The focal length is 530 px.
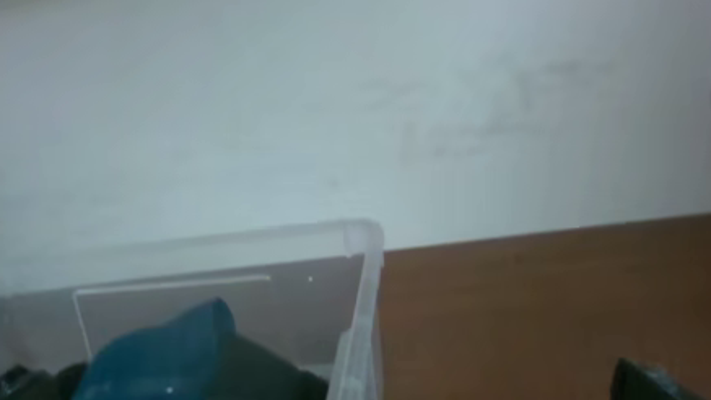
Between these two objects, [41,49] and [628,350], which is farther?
[41,49]

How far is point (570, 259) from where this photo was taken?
579 mm

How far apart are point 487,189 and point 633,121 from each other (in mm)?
167

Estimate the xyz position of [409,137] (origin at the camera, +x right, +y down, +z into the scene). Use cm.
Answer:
(6.0, -7.1, 60.9)

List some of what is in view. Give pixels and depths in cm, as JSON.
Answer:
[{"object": "blue garment", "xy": [148, 389], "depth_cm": 35.1}]

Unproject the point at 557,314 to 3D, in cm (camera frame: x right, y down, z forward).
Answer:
(18.2, 10.4, 49.3)

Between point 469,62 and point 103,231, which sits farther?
point 103,231

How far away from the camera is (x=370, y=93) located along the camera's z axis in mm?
593

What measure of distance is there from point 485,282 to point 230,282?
0.272 m

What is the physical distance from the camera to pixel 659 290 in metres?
0.506

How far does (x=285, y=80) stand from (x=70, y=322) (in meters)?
0.335

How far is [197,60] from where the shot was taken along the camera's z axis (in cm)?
58.9

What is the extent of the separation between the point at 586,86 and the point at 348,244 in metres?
0.336

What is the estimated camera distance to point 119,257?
43.8 cm

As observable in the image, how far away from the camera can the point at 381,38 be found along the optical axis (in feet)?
1.870

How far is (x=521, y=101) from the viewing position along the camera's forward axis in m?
0.587

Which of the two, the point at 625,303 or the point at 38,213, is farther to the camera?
the point at 38,213

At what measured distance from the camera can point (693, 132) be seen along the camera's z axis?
0.590 m
